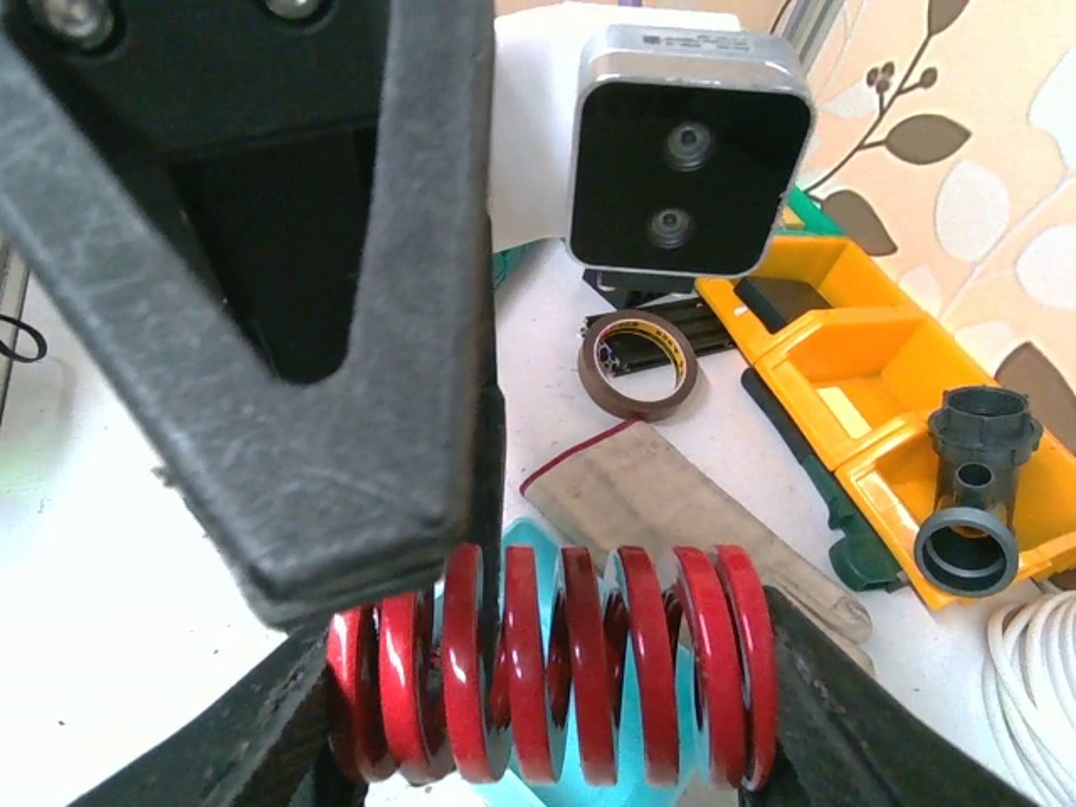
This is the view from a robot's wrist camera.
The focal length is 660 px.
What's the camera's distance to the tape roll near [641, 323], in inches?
22
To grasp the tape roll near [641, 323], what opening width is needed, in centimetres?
10
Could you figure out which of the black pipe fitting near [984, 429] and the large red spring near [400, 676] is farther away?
black pipe fitting
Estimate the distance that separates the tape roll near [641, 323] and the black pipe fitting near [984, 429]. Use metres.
0.26
